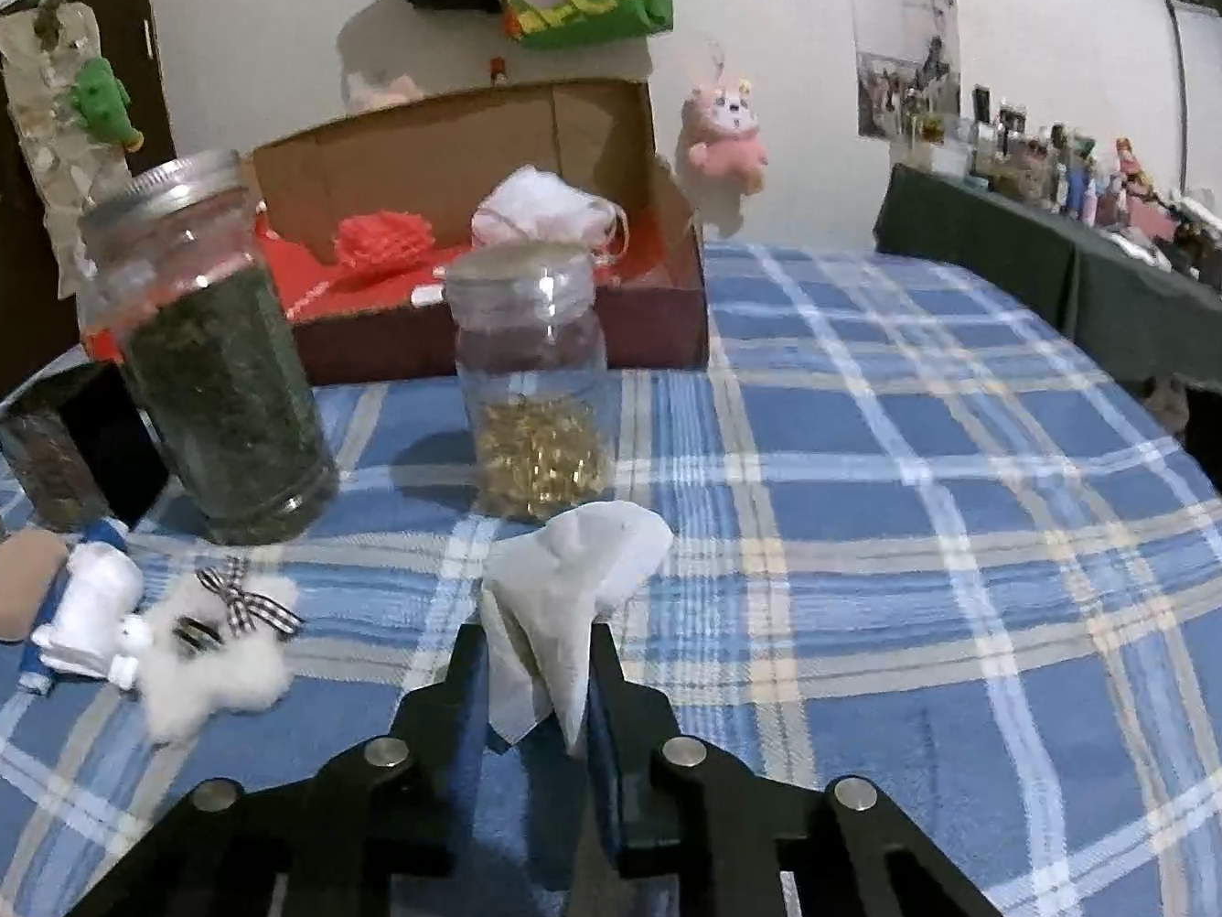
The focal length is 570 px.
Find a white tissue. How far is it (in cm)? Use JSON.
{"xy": [557, 577], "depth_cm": 11.6}
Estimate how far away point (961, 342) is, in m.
0.244
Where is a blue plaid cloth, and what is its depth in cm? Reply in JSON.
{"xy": [948, 573], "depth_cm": 13.2}
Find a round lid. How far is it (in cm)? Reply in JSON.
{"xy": [176, 185], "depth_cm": 11.3}
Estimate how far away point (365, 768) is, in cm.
7.4
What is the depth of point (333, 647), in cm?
14.4
